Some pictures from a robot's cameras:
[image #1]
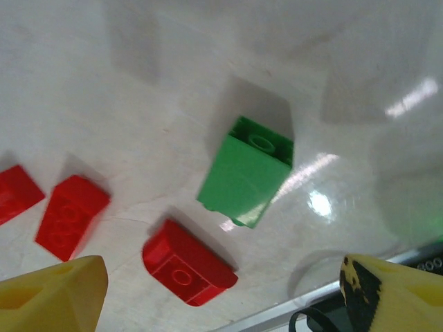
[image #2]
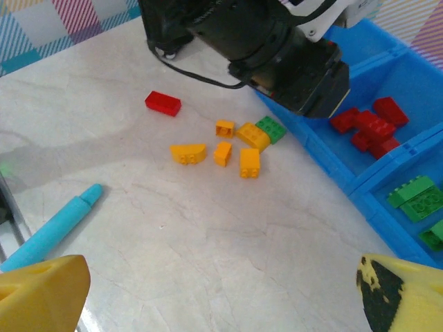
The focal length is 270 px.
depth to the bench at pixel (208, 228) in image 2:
425 mm.
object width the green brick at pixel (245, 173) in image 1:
31 mm.
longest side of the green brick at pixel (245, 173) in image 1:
49 mm.
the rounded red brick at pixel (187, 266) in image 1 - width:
38 mm.
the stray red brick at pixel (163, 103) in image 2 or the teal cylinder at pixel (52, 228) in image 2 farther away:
The stray red brick.
